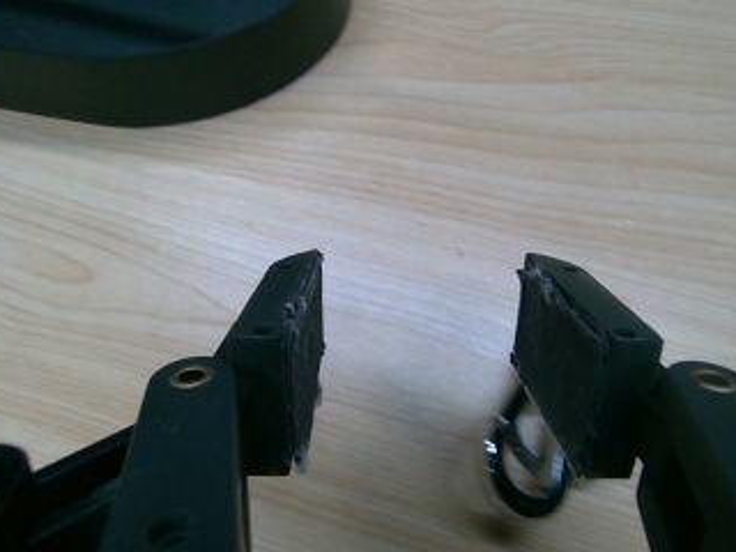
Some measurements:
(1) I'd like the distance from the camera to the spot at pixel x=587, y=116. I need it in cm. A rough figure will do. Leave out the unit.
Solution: 18
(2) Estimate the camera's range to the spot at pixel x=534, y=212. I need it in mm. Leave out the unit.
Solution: 159
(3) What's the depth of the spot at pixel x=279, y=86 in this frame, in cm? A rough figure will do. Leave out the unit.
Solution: 19
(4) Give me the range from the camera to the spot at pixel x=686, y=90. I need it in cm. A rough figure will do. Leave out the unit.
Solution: 19
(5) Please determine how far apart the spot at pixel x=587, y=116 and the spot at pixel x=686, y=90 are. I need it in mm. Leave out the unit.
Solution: 43
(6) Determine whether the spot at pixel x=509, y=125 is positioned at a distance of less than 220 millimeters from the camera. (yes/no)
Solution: Yes.
